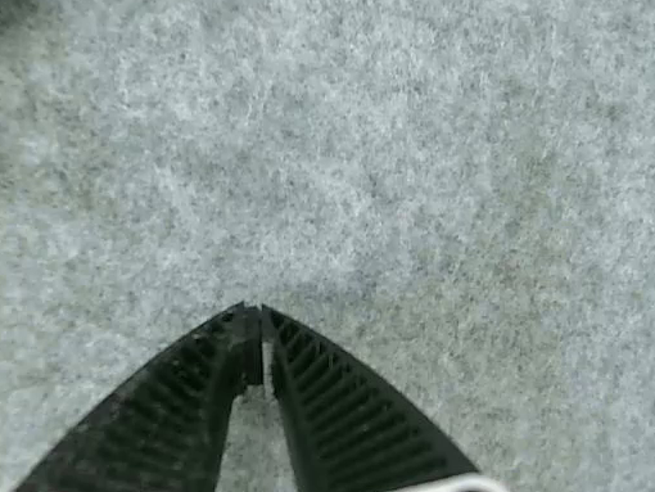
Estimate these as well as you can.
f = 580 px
Tell me the distance from the viewpoint to the surface at (227,19). [cm] 16.0 cm
depth check: the surface at (497,39) vs the surface at (107,263), which is farther the surface at (497,39)
Please tell me the depth of the surface at (418,125) as seen from the camera. [cm] 17.0 cm
How far does the surface at (294,229) lie from the point of view of this shot? [cm] 16.3 cm
Checking: how far is the surface at (627,307) from my camera right now? [cm] 18.1 cm
The surface at (525,487) — depth? [cm] 17.3 cm
